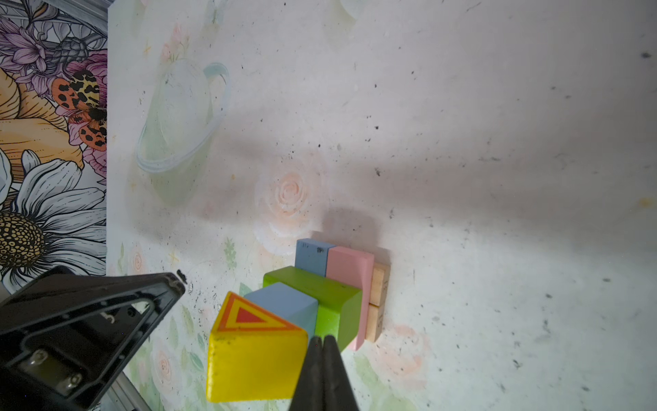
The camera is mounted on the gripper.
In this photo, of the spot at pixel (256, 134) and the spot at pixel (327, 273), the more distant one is the spot at pixel (256, 134).
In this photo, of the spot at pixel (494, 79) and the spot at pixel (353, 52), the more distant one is the spot at pixel (353, 52).
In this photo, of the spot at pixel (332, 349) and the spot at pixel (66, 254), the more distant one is the spot at pixel (66, 254).
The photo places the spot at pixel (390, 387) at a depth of 0.170 m.
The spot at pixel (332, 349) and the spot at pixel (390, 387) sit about 0.122 m from each other.
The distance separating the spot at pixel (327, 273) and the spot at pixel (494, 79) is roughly 0.150 m.
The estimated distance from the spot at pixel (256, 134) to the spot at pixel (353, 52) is 0.120 m.
